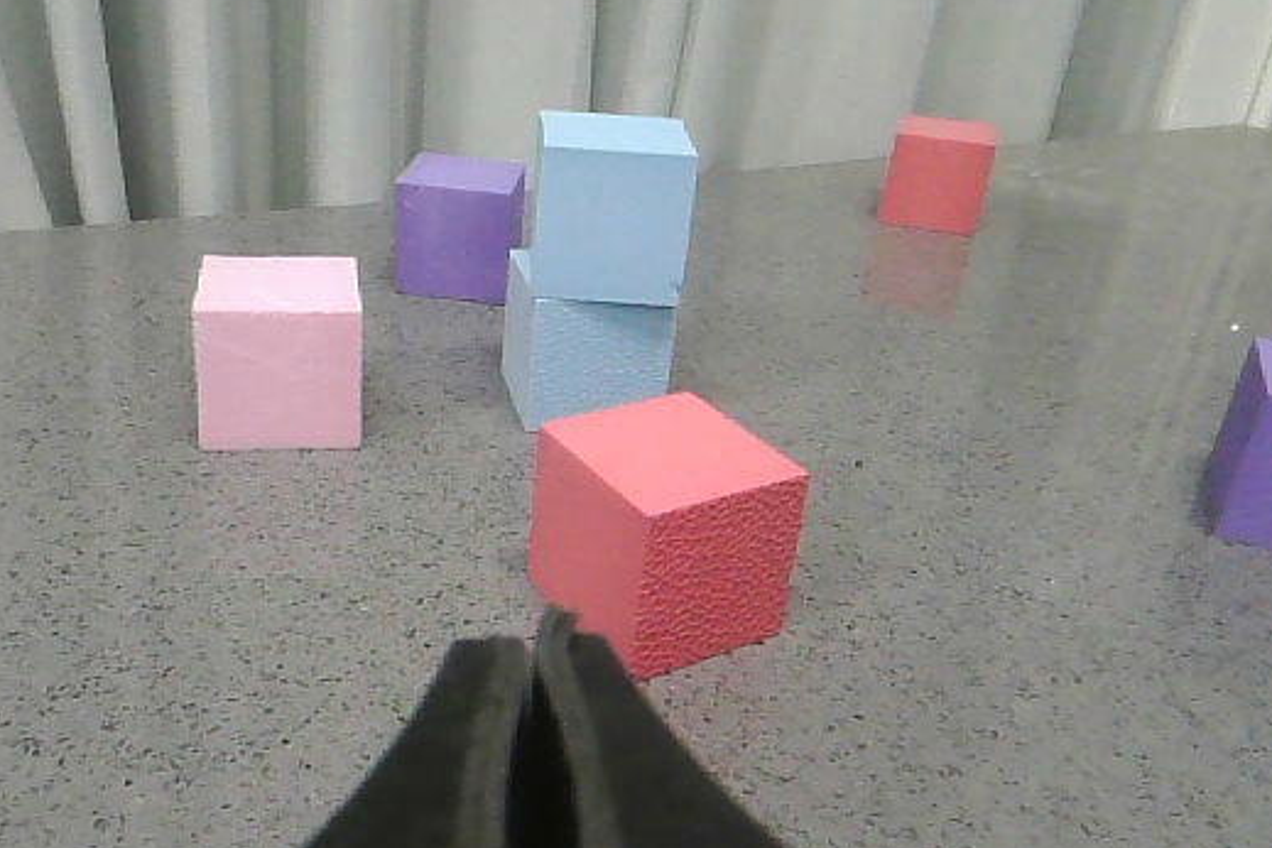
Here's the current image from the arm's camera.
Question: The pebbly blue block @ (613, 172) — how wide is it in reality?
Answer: 6.0 cm

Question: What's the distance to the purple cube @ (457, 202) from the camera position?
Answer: 60.4 cm

